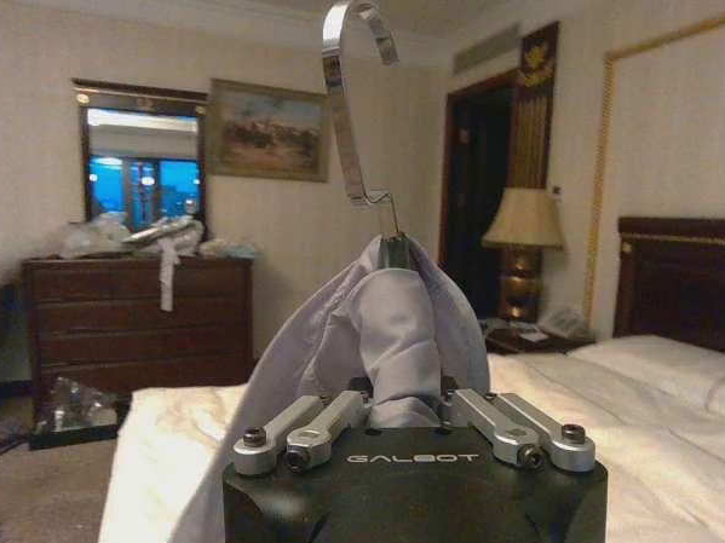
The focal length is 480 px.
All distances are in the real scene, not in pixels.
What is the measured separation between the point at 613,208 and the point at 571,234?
0.964ft

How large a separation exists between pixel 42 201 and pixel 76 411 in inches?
51.34

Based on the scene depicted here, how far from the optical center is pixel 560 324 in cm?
237.8

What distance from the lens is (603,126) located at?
2.417 m

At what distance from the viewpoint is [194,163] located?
3.173 m

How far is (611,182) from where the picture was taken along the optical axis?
237.9cm

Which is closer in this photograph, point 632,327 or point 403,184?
point 632,327

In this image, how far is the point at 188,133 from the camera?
3.133m

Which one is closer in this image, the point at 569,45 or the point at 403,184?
the point at 569,45

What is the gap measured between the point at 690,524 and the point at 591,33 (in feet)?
7.984

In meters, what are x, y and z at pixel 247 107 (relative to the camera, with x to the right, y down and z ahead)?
(-0.784, -1.125, 3.281)

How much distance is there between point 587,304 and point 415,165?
6.018 ft

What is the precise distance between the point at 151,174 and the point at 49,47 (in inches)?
34.97

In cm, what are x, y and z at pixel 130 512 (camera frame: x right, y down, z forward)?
(-43.8, 45.5, 89.6)

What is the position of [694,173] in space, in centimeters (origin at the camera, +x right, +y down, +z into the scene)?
(141.5, -41.9, 199.2)

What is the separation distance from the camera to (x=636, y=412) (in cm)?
130.9

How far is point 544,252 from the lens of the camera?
283.0 cm

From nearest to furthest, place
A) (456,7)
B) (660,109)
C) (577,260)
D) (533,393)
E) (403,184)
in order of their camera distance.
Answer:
1. (533,393)
2. (660,109)
3. (577,260)
4. (456,7)
5. (403,184)

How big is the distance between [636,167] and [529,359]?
1.190 metres

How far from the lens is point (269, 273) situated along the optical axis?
11.485 feet

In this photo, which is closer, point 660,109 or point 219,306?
point 660,109

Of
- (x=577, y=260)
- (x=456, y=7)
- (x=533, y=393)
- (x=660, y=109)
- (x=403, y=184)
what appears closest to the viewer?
(x=533, y=393)

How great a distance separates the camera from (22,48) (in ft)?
9.156
